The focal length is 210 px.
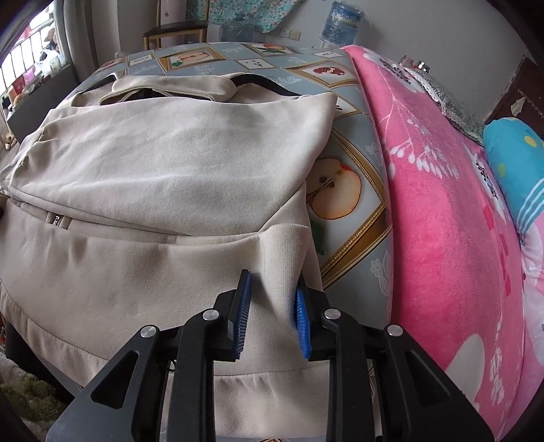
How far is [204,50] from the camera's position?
0.352m

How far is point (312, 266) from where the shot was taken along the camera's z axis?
0.127m

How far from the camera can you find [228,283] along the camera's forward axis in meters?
0.125

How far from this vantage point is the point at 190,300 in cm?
11.8

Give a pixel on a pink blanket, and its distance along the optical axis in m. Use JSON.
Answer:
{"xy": [442, 204], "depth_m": 0.180}

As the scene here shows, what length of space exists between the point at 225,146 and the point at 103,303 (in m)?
0.159

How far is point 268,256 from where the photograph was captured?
0.124m

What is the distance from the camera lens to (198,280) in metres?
0.123

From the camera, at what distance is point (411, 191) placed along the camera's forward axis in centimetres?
20.1

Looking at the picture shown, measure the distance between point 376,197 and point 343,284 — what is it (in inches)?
3.56

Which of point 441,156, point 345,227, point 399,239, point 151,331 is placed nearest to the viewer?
point 151,331

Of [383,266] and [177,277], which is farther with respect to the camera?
[383,266]

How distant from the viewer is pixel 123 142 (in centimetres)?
16.5

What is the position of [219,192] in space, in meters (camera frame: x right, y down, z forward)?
(-0.034, -0.022, 0.139)

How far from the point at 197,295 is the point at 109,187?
0.359ft

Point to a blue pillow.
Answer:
[516,163]

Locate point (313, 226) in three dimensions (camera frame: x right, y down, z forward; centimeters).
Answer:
(3.5, 0.1, 16.2)

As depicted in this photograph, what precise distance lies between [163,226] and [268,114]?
0.152m

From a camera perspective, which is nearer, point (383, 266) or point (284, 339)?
point (284, 339)
